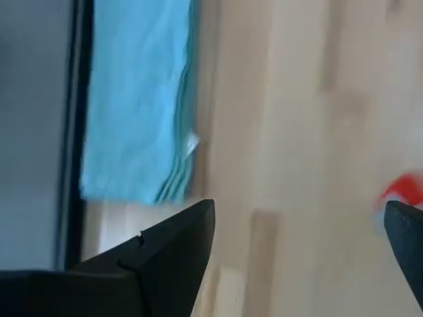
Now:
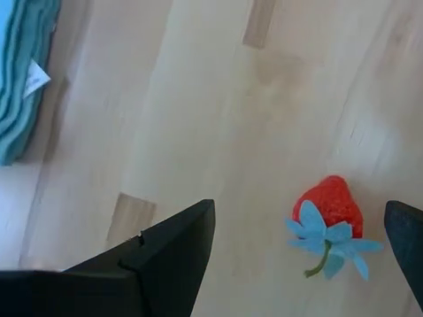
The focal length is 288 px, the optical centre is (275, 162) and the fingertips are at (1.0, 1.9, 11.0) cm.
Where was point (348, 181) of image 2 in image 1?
[418, 175]
